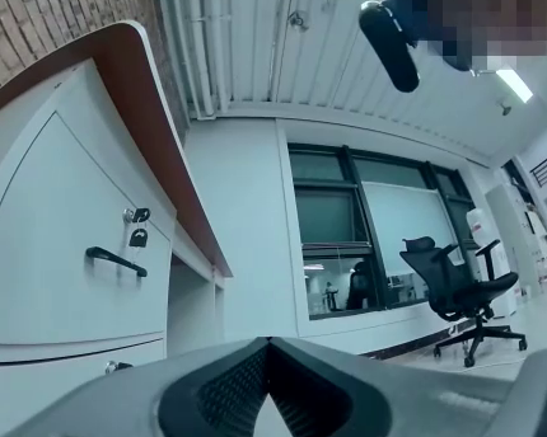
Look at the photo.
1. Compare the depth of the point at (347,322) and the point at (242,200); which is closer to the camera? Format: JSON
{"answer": "point at (347,322)"}
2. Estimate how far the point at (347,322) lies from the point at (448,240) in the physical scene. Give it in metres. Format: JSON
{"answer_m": 2.24}
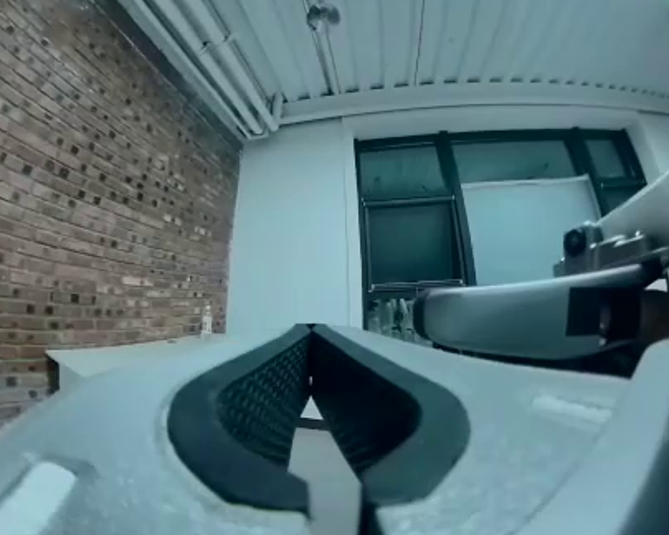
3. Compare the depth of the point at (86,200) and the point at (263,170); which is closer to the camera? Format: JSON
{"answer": "point at (86,200)"}
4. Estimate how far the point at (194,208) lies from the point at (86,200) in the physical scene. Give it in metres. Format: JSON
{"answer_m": 0.84}
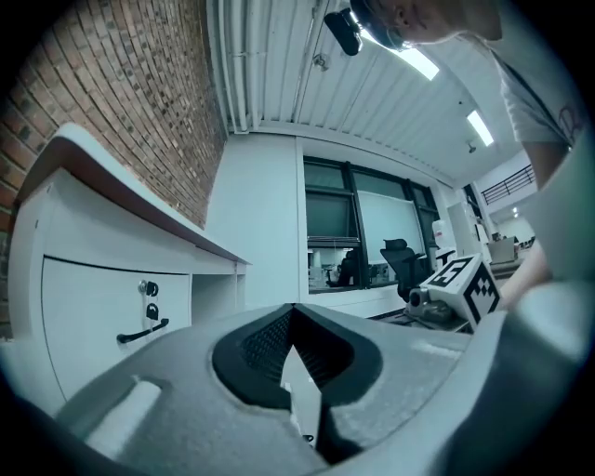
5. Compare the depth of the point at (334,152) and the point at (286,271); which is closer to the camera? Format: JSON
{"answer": "point at (286,271)"}
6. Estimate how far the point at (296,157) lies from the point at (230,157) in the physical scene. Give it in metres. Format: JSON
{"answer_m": 0.94}
